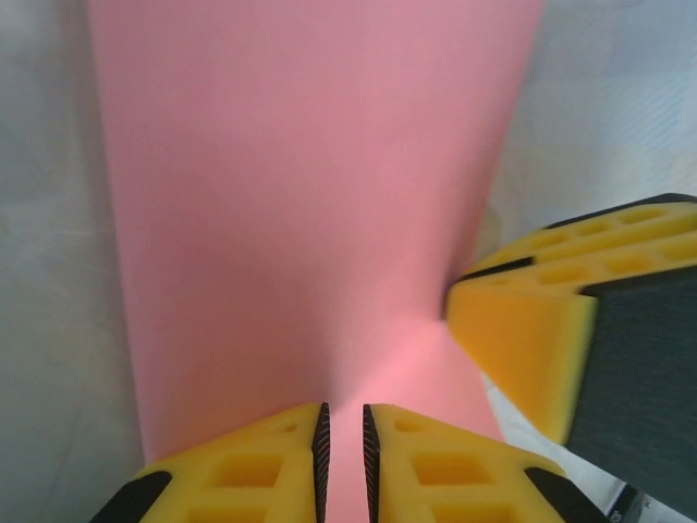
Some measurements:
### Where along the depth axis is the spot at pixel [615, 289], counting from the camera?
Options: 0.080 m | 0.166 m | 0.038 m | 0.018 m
0.080 m

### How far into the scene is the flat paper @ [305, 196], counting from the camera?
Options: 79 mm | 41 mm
79 mm

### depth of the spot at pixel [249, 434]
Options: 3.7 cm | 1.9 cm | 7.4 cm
7.4 cm

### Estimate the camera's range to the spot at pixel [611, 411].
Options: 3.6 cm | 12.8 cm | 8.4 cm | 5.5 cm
8.4 cm

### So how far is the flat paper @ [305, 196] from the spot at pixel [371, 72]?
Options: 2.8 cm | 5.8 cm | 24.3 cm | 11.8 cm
2.8 cm

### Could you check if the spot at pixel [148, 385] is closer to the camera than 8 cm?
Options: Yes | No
Yes

